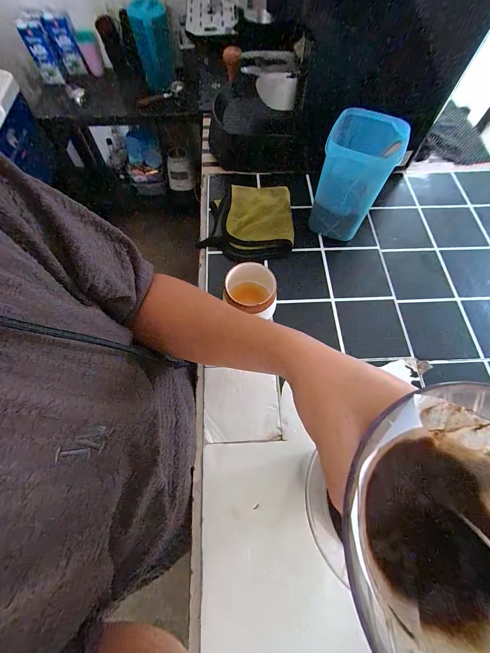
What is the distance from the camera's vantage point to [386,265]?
0.444 m

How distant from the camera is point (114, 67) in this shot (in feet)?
4.156

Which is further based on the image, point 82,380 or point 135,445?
point 135,445

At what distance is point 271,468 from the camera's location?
323 mm

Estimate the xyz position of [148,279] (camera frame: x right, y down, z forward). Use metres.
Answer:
(-0.106, -0.052, 0.291)

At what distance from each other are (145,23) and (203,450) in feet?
5.251

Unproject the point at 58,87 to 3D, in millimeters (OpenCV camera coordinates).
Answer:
(-873, -1123, 1238)

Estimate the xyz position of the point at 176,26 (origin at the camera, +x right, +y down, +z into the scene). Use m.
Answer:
(-0.271, -1.178, 1.037)

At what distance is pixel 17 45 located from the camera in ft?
3.811

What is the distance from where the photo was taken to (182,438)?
0.300m

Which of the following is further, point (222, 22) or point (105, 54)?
point (105, 54)

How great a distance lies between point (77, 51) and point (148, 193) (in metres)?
0.645

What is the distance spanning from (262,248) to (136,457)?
34.7 cm

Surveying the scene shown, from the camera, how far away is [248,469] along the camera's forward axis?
1.059 feet

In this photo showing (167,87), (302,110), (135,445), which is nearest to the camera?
(135,445)

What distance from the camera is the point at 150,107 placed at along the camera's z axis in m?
1.320

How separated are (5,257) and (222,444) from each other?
0.282 m

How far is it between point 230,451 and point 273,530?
0.316 ft

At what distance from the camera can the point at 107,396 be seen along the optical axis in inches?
8.66

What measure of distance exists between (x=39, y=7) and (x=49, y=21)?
54 millimetres

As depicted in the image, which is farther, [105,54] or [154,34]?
[105,54]

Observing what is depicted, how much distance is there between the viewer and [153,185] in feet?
5.272

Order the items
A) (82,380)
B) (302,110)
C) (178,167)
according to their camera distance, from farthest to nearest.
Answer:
1. (178,167)
2. (302,110)
3. (82,380)
